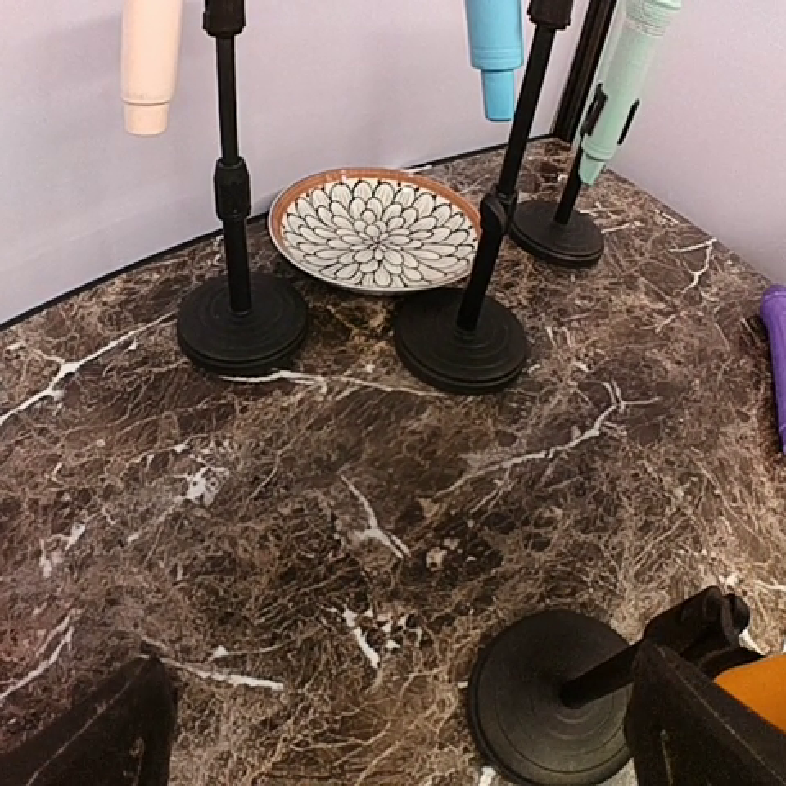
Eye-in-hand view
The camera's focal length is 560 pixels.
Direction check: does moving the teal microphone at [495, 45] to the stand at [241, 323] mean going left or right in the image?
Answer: left
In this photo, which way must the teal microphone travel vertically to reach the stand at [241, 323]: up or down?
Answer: down
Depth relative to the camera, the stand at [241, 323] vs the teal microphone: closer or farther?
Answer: farther
